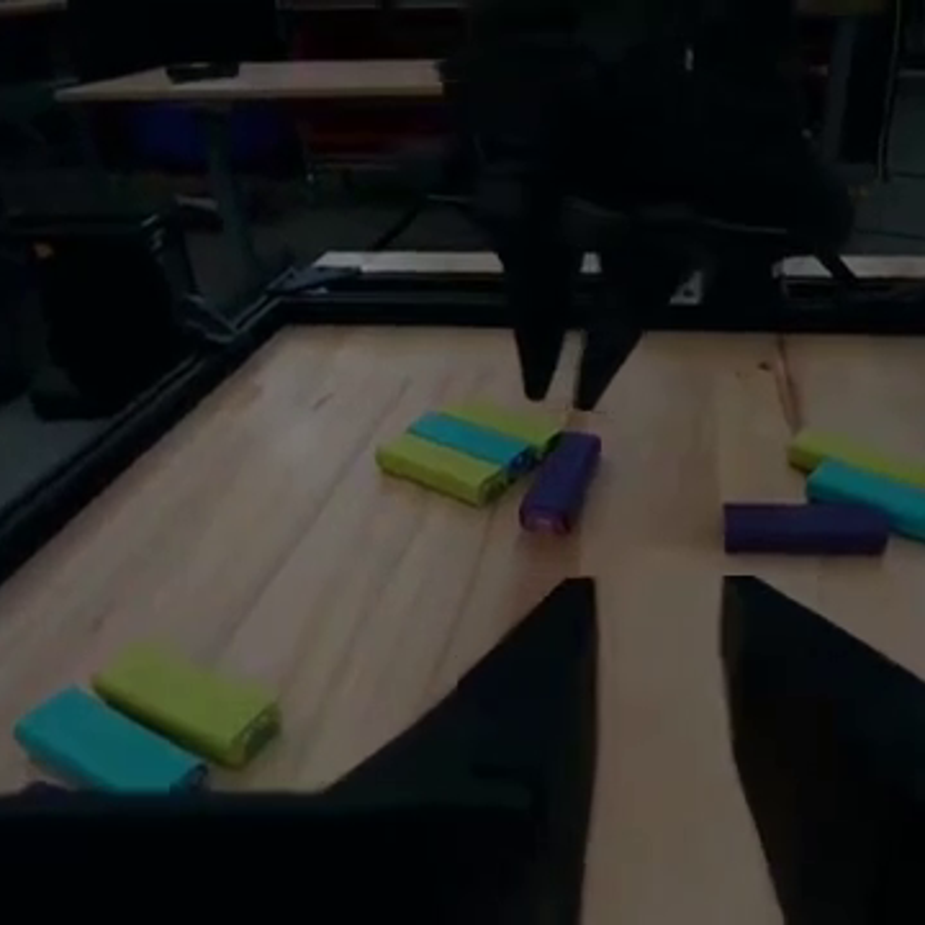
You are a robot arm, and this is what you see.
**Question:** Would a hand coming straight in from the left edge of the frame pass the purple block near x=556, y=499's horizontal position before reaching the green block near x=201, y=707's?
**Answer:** no

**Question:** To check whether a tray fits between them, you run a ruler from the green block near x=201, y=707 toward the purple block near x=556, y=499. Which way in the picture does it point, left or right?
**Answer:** right

